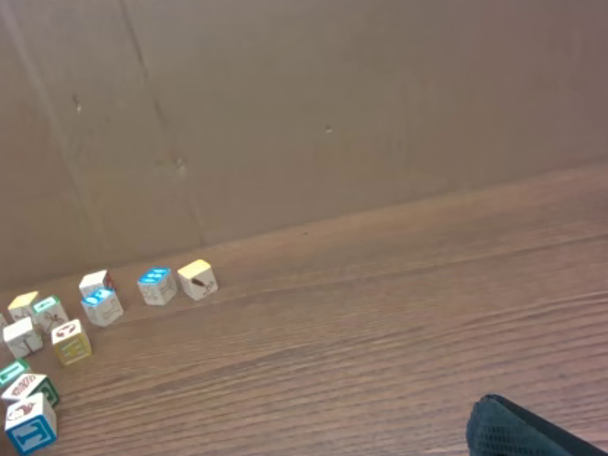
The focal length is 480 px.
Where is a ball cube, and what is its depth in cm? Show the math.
Pixel: (30, 414)
Edge pixels: (19, 402), (43, 446)
Size in the image = √((43 - 19)² + (446 - 402)²) = 50 px
True size ≈ 4.0 cm
Depth = focal length × true size / size in the image = 480 × 4.0 / 50 = 38.4 cm
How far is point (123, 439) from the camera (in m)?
0.366
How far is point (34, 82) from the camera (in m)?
0.587
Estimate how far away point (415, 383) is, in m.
0.334
